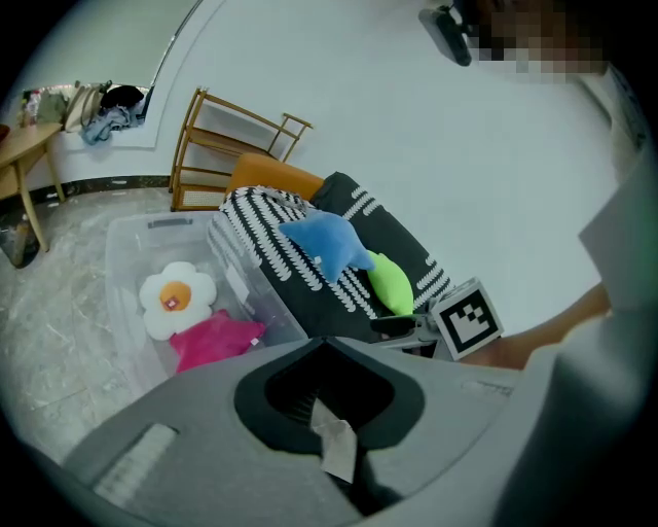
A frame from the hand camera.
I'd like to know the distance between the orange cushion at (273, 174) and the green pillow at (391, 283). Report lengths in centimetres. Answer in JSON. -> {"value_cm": 68.8}
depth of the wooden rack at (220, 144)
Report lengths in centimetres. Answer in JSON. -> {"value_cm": 60.8}
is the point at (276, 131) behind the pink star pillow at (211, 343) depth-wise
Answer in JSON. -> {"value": true}
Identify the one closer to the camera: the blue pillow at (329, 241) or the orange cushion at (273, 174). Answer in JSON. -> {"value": "blue pillow"}
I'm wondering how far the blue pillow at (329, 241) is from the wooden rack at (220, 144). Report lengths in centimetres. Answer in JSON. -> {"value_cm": 79.3}
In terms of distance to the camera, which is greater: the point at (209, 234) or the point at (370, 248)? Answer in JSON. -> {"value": "point at (370, 248)"}
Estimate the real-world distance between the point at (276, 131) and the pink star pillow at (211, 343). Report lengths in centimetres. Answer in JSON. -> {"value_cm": 143.8}
